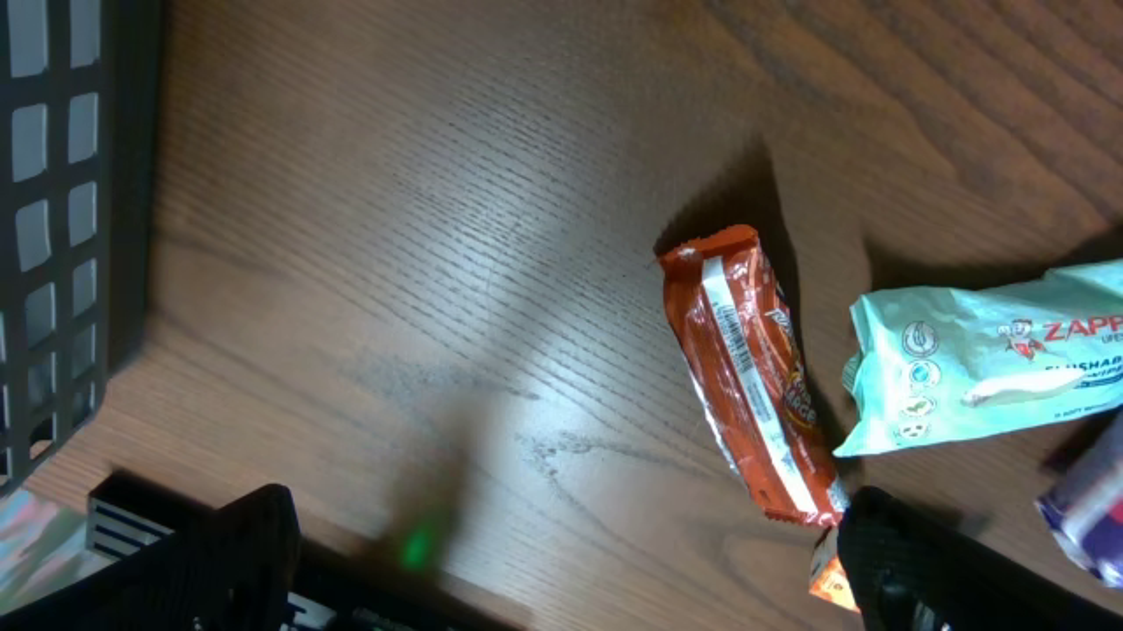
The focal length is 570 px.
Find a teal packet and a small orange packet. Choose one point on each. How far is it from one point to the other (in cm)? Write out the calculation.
Teal packet: pixel (988, 361), depth ≈ 21.4 cm
Small orange packet: pixel (723, 297), depth ≈ 23.2 cm
Gap in the image plane ≈ 9.9 cm
Depth gap = 23.2 - 21.4 = 1.8 cm
Distance = √(gap in the image plane² + depth gap²) = √(9.9² + 1.8²) = 10.1 cm
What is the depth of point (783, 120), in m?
0.22
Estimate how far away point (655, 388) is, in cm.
29.0
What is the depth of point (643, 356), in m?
0.28
